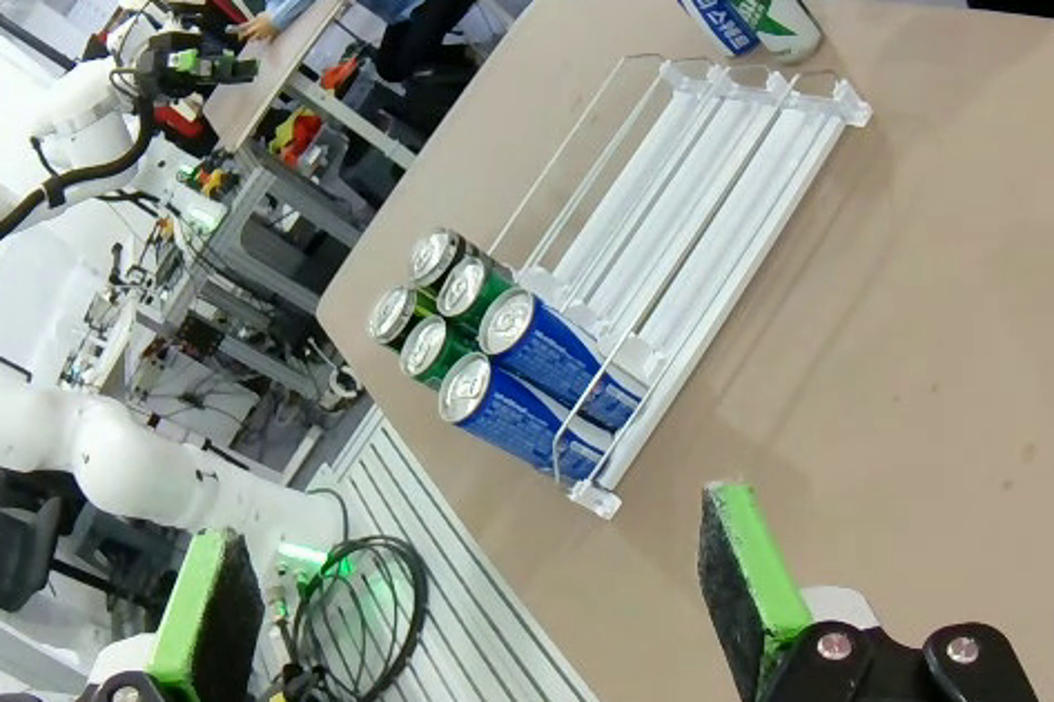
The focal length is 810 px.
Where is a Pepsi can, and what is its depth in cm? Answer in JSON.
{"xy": [486, 402], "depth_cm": 53.0}
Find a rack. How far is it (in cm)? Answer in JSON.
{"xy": [665, 228], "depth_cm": 69.6}
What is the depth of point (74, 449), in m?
0.88
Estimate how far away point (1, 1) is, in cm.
362.9
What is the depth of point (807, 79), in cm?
66.3
